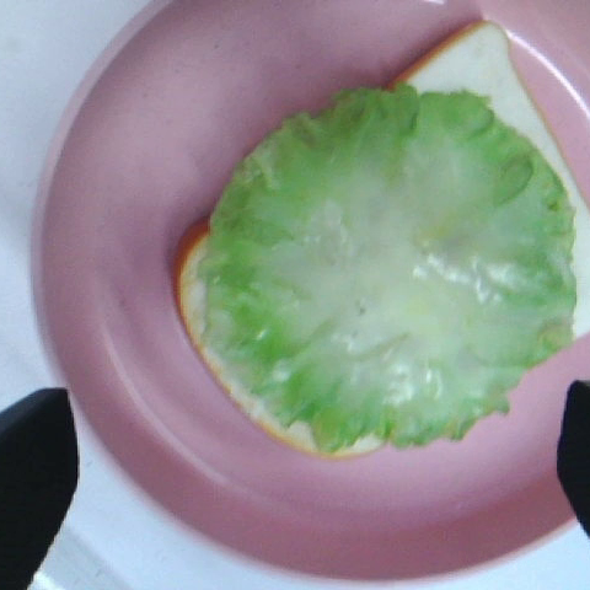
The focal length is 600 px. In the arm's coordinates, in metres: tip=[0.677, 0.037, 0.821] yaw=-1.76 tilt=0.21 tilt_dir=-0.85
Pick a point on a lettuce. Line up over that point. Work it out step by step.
Lettuce: at (395, 264)
Where the gripper would land: (290, 341)
Gap right in the image ~ 0.029 m
Gap up in the image ~ 0.023 m
Image right, in the arm's axes = (cos(yaw), sin(yaw)) = (cos(-1.76), sin(-1.76)) = (-0.188, -0.982)
Image up, in the arm's axes = (-sin(yaw), cos(yaw)) = (0.982, -0.188)
Move = gap right * image right + gap up * image up = 0.029 * (-0.188, -0.982) + 0.023 * (0.982, -0.188) = (0.017, -0.033) m
New position = tip + move = (0.677, 0.037) + (0.017, -0.033) = (0.694, 0.004) m
Distance to move = sqrt(0.017**2 + (-0.033)**2) = 0.037 m
Lined up before the move (within 0.02 m)? 0.037 >= 0.02, so no
